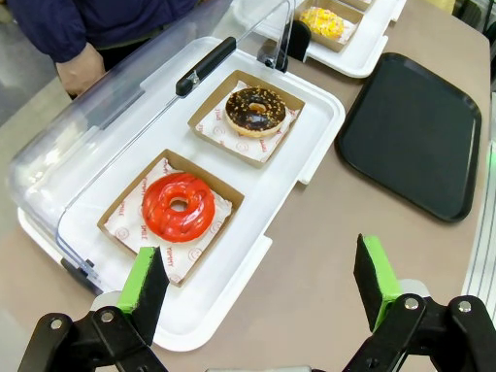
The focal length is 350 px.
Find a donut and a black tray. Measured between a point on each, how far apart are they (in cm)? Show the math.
Donut: pixel (176, 225), depth: about 40.6 cm
Black tray: pixel (411, 131), depth: about 58.5 cm
Difference in the image plane: about 40.9 cm
Depth difference = 58.5 - 40.6 = 17.9 cm
Total distance = sqrt(difference in the image plane^2 + depth difference^2) = sqrt(40.9^2 + 17.9^2) = 44.6 cm
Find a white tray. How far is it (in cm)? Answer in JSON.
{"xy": [195, 308], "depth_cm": 38.1}
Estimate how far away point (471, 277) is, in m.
0.533
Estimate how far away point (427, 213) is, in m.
0.489
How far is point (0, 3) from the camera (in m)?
2.010
